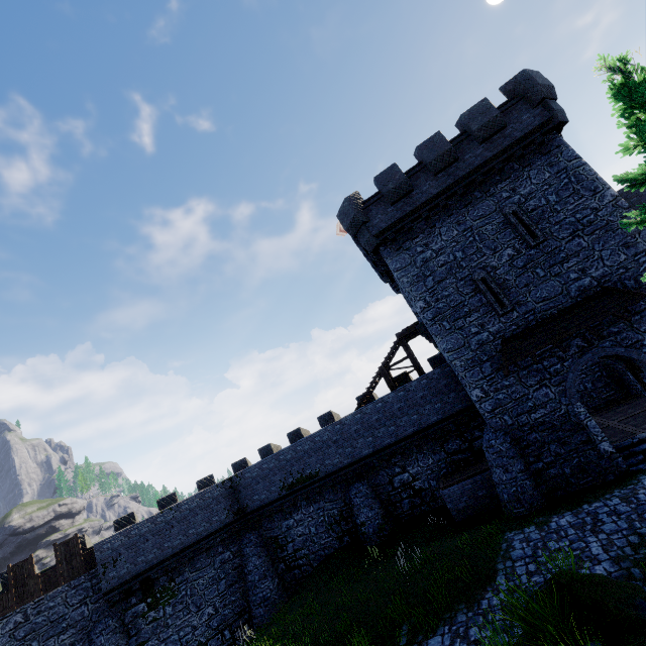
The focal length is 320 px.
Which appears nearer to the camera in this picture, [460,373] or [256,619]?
[460,373]

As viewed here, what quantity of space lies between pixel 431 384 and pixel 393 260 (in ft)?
24.3

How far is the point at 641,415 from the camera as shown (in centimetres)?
1536

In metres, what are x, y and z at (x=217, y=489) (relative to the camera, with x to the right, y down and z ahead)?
(-7.16, 11.28, 21.94)

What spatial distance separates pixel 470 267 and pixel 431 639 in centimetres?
1402

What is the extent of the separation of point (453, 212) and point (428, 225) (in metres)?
1.38

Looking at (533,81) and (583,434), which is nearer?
(583,434)

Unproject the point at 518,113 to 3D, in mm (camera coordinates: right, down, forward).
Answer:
(9495, -10182, 15703)

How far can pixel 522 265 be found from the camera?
15062mm

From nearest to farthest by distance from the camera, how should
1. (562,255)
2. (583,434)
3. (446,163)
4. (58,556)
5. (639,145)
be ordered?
(639,145) < (583,434) < (562,255) < (446,163) < (58,556)

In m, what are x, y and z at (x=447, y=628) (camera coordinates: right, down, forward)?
(3.41, 8.35, 8.83)

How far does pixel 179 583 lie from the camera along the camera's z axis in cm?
1945

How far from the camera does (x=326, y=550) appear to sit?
65.0 feet

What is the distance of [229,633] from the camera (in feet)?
62.8

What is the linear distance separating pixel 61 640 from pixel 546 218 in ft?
106

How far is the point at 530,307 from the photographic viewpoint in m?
14.7

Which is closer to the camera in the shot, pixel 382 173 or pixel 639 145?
pixel 639 145

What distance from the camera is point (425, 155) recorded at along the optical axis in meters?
16.5

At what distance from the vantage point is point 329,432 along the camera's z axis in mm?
20375

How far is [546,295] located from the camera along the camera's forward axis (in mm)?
14531

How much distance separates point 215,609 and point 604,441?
22.6 meters

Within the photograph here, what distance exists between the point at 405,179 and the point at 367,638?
1859 centimetres

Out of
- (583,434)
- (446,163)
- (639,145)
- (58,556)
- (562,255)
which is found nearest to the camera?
(639,145)
